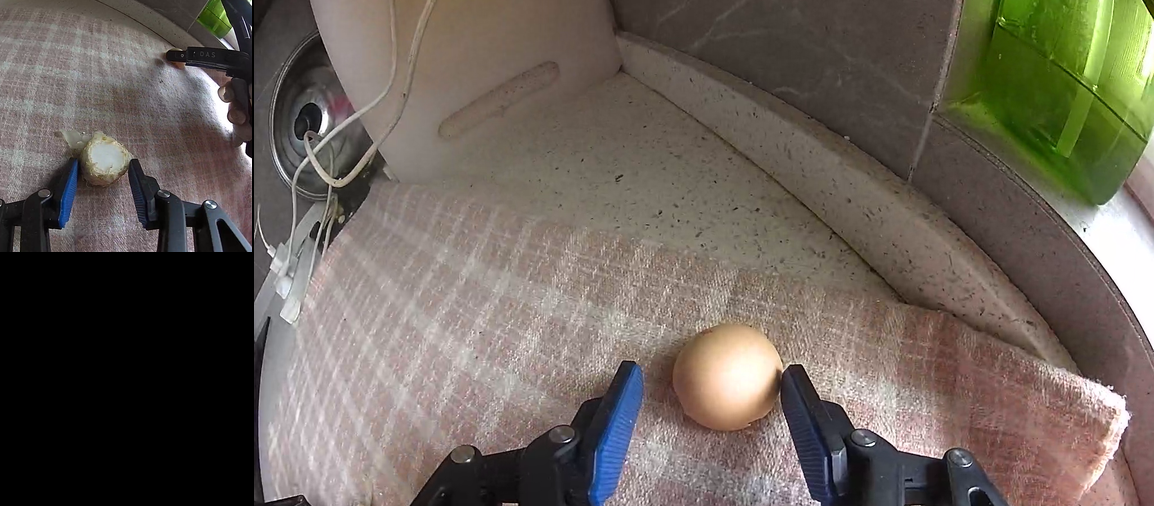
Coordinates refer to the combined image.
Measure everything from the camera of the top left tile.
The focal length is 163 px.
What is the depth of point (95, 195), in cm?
11.5
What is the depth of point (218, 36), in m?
0.27
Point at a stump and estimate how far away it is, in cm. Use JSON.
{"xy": [104, 162], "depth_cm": 11.2}
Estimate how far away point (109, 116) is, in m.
0.16
